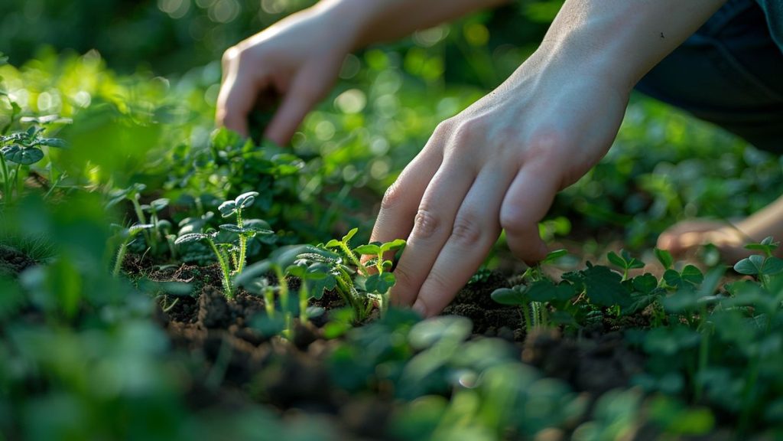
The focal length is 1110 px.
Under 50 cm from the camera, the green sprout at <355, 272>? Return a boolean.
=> False
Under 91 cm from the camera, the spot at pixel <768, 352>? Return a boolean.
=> True
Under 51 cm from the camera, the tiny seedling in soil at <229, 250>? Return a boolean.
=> False
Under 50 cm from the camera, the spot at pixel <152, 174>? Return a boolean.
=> False
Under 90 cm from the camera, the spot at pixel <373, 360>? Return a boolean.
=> True
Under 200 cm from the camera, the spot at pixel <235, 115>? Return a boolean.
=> True
